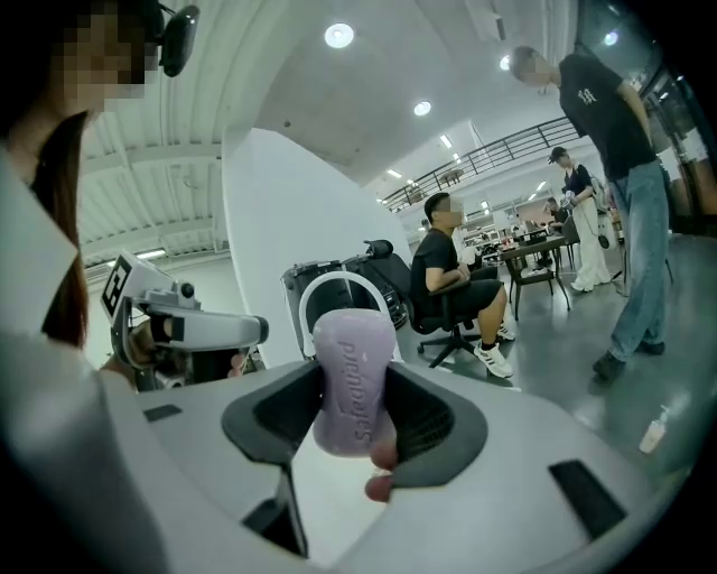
- distance camera to the person seen at <454, 275>: 91cm
- measured depth of the point at <483, 153>: 368cm
- the point at <411, 290> depth value: 112cm
- camera depth of the point at <413, 141>: 465cm
- the point at <270, 206> depth: 137cm
- the point at <231, 222> z distance from camera: 94cm
- estimated depth of the point at <292, 329>: 113cm
- Distance (the point at <411, 290>, the person seen at <454, 275>): 31cm
